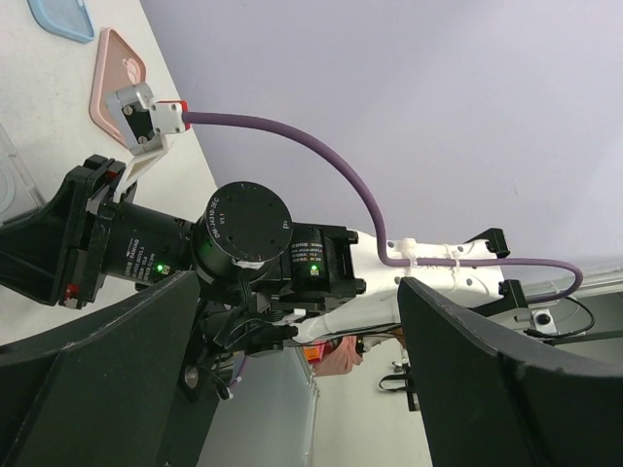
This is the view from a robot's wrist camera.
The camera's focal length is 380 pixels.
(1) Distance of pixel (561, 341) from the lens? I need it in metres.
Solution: ~0.686 metres
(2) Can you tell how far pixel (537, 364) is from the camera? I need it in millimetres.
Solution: ~67 millimetres
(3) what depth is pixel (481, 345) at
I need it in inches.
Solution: ~3.2 inches
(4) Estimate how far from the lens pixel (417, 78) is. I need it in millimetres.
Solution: ~653 millimetres
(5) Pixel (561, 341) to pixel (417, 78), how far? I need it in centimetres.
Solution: ~53.7 centimetres
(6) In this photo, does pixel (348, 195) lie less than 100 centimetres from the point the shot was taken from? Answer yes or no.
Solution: Yes
